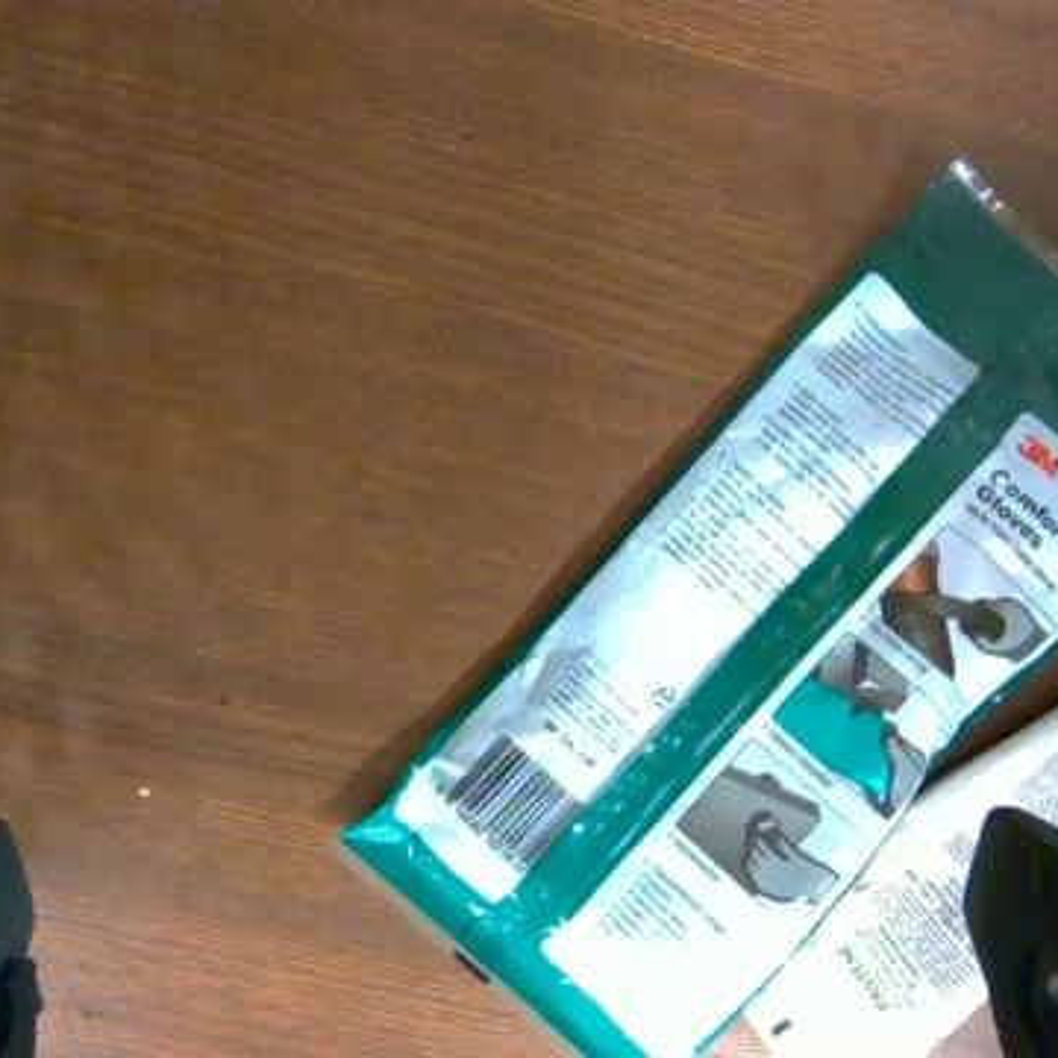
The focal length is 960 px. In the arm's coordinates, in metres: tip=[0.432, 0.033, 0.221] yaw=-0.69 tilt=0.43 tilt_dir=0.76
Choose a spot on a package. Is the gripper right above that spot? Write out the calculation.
Package: at (968, 451)
Where the gripper would land: (468, 605)
Error right in the image ≈ 0.167 m
Error up in the image ≈ 0.054 m
Image right, in the arm's axes = (cos(yaw), sin(yaw)) = (cos(-0.69), sin(-0.69)) = (0.771, -0.637)
Image up, in the arm's axes = (-sin(yaw), cos(yaw)) = (0.637, 0.771)
Move = error right × image right + error up × image up = 0.167 × (0.771, -0.637) + 0.054 × (0.637, 0.771) = (0.163, -0.065) m
New position = tip + move = (0.432, 0.033) + (0.163, -0.065) = (0.595, -0.032) m
Length of the move = √(0.163² + (-0.065)²) = 0.175 m
Lined up (within 0.02 m)? 0.175 ≥ 0.02, so no
